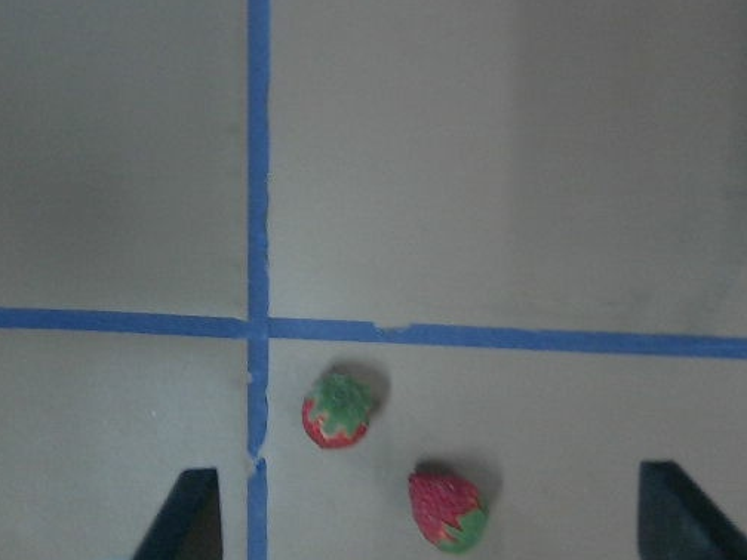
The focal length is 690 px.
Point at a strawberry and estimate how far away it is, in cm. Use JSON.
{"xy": [445, 501], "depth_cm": 29.7}
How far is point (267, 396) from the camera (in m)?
0.322
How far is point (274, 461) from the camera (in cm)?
32.6
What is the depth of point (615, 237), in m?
0.302
